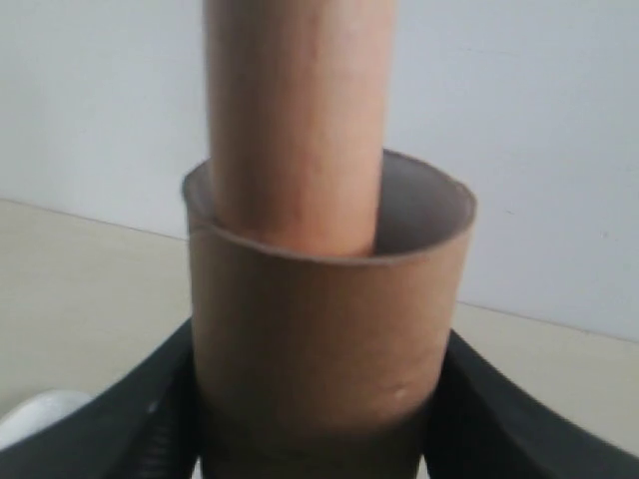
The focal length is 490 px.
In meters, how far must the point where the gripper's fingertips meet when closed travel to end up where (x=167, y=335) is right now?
0.361

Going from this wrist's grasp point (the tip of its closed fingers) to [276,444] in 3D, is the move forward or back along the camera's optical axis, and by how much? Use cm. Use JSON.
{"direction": "back", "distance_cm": 3.7}

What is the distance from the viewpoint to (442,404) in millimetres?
95

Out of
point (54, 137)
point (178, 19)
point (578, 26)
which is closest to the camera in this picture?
point (578, 26)

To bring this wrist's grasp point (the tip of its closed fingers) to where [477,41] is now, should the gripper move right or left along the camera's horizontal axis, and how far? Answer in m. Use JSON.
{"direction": "right", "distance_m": 0.125}

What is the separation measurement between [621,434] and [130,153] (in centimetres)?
53.2

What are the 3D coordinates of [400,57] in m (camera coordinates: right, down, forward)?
(0.069, -0.136, 0.414)

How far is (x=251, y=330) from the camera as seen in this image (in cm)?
7.5

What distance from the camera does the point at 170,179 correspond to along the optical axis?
0.562m

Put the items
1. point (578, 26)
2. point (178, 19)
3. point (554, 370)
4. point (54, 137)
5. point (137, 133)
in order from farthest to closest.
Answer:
point (54, 137)
point (137, 133)
point (178, 19)
point (554, 370)
point (578, 26)

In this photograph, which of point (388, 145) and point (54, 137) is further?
point (54, 137)

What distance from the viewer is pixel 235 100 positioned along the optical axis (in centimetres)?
6.8

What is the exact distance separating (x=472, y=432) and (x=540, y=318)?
17.36 inches

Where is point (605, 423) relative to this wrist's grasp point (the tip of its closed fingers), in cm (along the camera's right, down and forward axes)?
(21.2, 11.8, 24.4)

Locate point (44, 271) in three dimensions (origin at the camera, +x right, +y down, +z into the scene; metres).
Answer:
(-0.295, 0.057, 0.535)

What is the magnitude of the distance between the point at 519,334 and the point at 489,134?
7.32 inches

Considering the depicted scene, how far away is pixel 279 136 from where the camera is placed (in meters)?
0.068

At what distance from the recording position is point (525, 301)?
0.472 meters

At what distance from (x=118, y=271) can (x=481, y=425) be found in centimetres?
52.1

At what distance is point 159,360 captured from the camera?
92 mm

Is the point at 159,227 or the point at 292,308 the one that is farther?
the point at 159,227

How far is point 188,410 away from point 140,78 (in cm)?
48.7

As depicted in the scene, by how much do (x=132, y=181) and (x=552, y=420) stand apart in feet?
1.881

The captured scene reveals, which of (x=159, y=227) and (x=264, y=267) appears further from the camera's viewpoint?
(x=159, y=227)

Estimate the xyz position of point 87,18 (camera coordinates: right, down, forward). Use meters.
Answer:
(-0.235, -0.205, 0.506)

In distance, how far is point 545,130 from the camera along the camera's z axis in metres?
0.397

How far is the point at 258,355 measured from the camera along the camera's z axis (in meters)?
0.076
